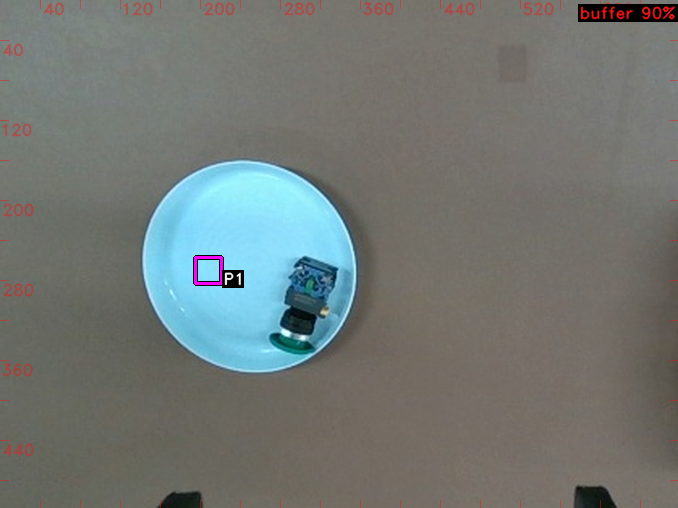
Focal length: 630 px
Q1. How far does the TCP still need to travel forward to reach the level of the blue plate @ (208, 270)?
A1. Approx. 38.7cm

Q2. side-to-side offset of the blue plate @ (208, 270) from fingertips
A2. Left by 18.7cm

